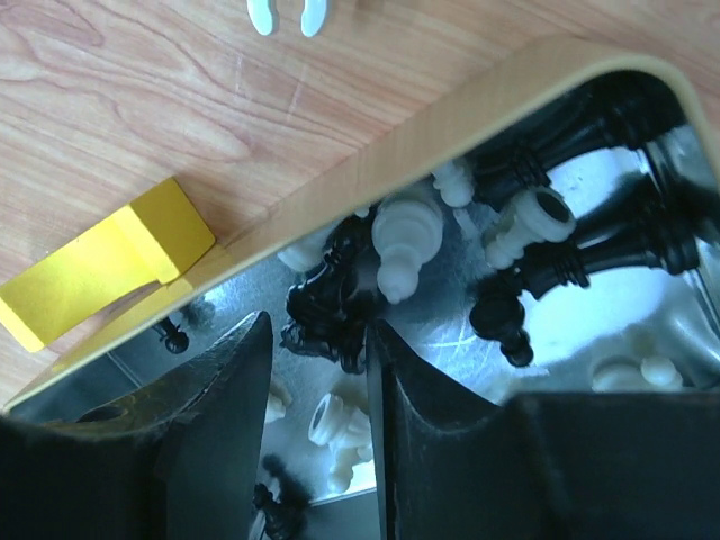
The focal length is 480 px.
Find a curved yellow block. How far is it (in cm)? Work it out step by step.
Location: (136, 250)
Endpoints: (77, 237), (117, 299)
Span in pixels = √((117 - 77)² + (299 - 237)²) = 74 px
Actual span ≈ 2.4 cm
Distance = focal length × actual span / span in pixels = 480 × 2.4 / 74 = 15.6 cm
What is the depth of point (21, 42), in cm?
14.1
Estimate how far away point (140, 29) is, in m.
0.132
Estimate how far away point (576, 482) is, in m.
0.031
